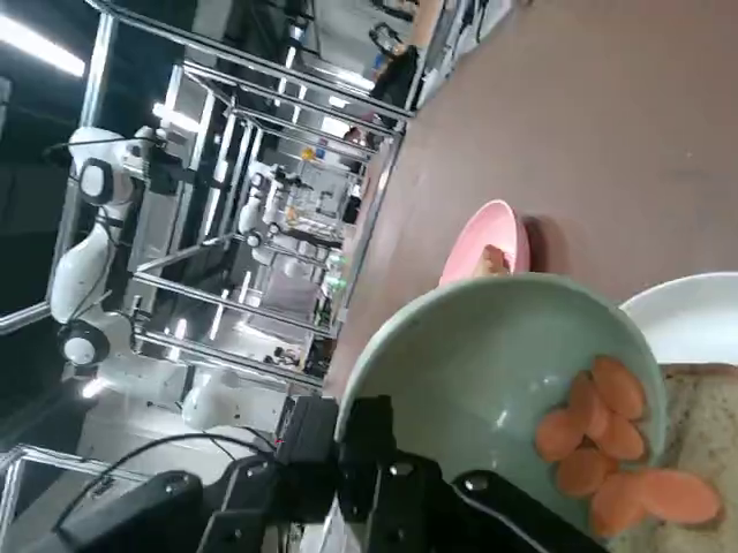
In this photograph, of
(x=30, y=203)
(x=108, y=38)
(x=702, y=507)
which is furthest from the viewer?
(x=30, y=203)

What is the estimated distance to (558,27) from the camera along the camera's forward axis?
47.7 cm

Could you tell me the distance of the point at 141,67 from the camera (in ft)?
13.651

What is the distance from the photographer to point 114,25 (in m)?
1.528

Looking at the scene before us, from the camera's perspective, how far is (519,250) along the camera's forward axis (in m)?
0.345

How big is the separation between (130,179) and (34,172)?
324.4 centimetres

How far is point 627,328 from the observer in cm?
14.3

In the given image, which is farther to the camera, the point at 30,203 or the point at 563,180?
the point at 30,203

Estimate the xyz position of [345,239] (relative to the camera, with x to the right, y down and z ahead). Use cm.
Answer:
(-24.7, -38.2, 405.3)

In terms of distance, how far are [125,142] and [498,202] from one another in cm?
94.0

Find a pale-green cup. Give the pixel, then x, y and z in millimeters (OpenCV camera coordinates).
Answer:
[497, 368], at (48, 33, 170)

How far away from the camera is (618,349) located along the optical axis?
0.152m

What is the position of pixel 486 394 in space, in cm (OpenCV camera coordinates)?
(4.4, 4.4, 17.4)

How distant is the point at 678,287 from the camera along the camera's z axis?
18.8 centimetres

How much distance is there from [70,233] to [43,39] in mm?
1808

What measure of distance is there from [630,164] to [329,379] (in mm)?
1676

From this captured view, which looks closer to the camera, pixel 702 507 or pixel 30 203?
pixel 702 507

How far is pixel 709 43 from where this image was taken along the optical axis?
246 millimetres

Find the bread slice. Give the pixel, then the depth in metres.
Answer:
(703, 433), 0.156 metres
